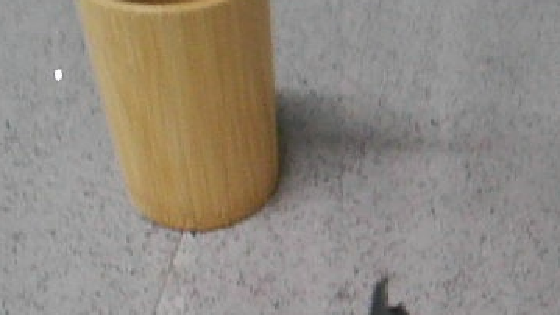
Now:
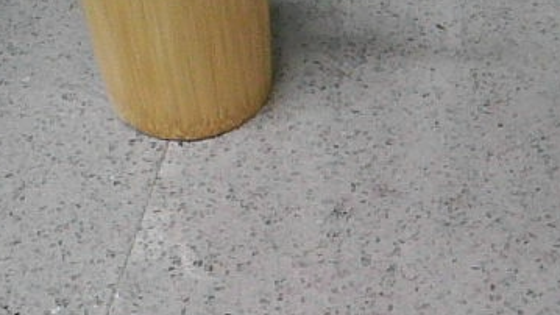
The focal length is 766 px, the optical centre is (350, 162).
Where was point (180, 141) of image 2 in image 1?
[193, 231]
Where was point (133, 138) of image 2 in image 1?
[149, 230]
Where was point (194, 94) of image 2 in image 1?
[207, 187]
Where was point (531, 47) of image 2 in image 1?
[518, 139]
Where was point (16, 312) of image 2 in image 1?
out of view
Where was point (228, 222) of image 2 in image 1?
[238, 306]
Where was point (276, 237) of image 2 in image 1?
out of view
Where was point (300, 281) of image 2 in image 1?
out of view
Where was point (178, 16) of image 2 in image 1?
[194, 117]
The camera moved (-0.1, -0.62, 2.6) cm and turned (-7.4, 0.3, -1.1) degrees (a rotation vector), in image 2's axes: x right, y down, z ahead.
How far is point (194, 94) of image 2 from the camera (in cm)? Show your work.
Match in image 1: (207, 187)
Lens distortion: small
With the camera's turn undone = (207, 187) rotated by (7.4, -0.3, 1.1) degrees = (203, 85)
Disparity in x = 203 - 194 = 9 px, too small to triangulate
Estimated depth ~ 33.7 cm
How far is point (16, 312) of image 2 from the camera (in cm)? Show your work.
Match in image 1: out of view, so can't triangulate
Estimated depth ~ 30.2 cm
